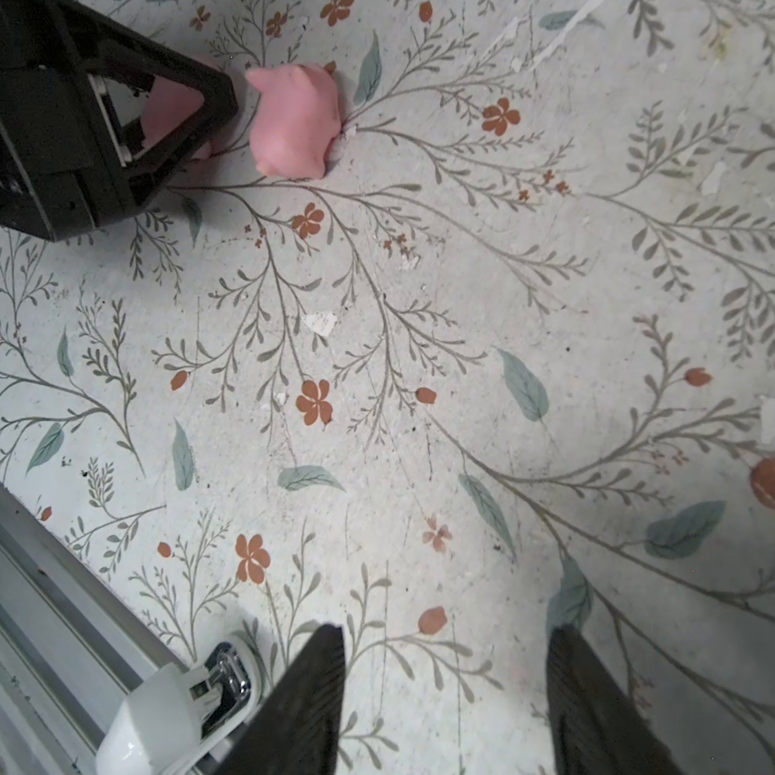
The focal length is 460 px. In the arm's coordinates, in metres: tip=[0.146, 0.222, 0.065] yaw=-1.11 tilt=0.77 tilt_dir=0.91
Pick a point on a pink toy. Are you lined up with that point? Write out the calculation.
Pink toy: at (299, 123)
Going straight down, the gripper lands at: (510, 593)
Offset right in the picture: about -0.072 m
Offset up in the picture: about 0.160 m
Picture right, in the arm's axes = (cos(yaw), sin(yaw)) = (cos(-1.11), sin(-1.11)) = (0.445, -0.896)
Picture up, in the arm's axes = (-sin(yaw), cos(yaw)) = (0.896, 0.445)
Move = offset right * picture right + offset up * picture up = -0.072 * (0.445, -0.896) + 0.160 * (0.896, 0.445) = (0.111, 0.136) m
Goal = tip + move = (0.146, 0.222) + (0.111, 0.136) = (0.257, 0.358) m
Length of the move = sqrt(0.111^2 + 0.136^2) = 0.176 m
Lined up (within 0.02 m)? 0.176 >= 0.02, so no
